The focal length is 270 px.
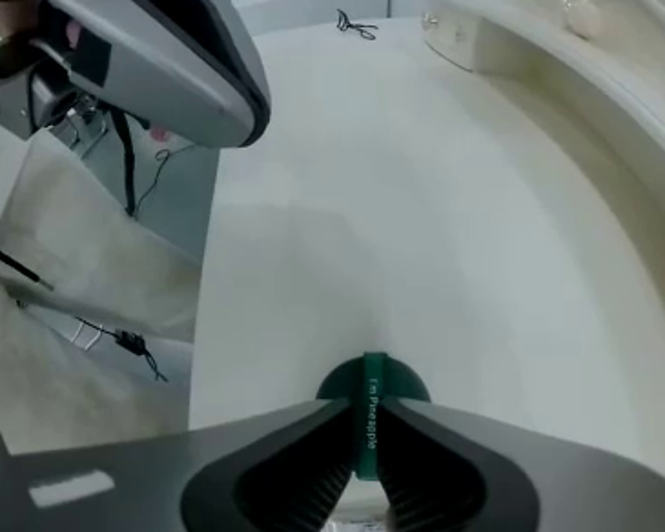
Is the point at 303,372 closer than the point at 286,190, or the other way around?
the point at 303,372

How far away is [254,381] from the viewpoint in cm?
14.0

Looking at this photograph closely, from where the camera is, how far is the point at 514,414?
0.361 feet

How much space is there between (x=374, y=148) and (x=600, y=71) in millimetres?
185

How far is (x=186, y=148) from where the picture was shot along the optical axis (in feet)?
5.55

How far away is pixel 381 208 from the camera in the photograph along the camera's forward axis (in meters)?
0.18

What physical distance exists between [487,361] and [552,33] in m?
0.28

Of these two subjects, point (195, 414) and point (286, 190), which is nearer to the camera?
point (195, 414)

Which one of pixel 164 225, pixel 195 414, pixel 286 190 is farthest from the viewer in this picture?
pixel 164 225

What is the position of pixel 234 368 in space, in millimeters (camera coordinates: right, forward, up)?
(-55, 144, -56)

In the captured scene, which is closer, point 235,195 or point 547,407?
point 547,407

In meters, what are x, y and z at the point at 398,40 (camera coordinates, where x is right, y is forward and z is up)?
(0.093, 0.353, 0.357)

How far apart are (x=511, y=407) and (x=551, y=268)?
0.09 metres

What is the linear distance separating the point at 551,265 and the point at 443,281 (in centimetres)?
7.7

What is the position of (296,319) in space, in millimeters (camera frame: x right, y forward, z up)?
(-21, 154, -30)

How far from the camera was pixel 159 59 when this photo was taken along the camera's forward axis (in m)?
0.07

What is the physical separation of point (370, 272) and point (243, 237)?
0.09m

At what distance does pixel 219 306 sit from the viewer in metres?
0.16

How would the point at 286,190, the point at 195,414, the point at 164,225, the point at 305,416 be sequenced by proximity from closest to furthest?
the point at 305,416 → the point at 195,414 → the point at 286,190 → the point at 164,225

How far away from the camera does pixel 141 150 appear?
1.78 metres

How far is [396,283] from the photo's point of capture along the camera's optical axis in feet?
0.51

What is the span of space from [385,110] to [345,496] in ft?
0.99

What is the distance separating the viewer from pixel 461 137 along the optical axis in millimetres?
216
